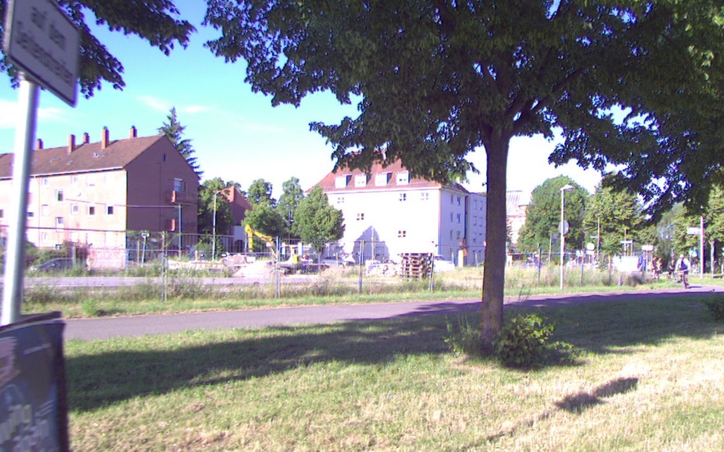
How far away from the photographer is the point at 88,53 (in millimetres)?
2590

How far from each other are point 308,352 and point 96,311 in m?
7.08

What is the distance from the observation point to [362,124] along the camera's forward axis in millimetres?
7040

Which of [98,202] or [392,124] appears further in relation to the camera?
[98,202]

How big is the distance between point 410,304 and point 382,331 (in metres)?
6.76

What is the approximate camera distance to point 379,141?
24.4 feet

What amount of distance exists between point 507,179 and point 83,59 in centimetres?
781

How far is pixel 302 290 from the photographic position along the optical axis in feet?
65.7

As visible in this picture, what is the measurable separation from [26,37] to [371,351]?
8.11m

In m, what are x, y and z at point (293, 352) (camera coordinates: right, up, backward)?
(-1.05, -1.85, -9.65)

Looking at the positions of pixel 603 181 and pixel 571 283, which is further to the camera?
pixel 571 283

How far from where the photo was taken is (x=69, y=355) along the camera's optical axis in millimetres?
8775

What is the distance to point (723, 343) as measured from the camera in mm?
10749

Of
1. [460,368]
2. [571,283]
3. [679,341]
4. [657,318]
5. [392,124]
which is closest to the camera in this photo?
[392,124]

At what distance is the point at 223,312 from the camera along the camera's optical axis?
15603 mm

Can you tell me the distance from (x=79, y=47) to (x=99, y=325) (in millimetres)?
11362

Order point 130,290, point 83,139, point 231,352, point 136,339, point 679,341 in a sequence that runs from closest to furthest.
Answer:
point 231,352 → point 136,339 → point 679,341 → point 130,290 → point 83,139

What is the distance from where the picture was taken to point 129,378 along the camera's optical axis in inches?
305

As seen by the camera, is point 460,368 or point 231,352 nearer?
point 460,368

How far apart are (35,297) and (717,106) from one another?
15.6 metres

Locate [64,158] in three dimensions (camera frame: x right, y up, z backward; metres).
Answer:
(-31.32, 6.78, -68.52)

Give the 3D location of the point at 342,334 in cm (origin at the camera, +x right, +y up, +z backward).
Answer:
(-35, -191, -1161)

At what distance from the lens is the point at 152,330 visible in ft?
39.5
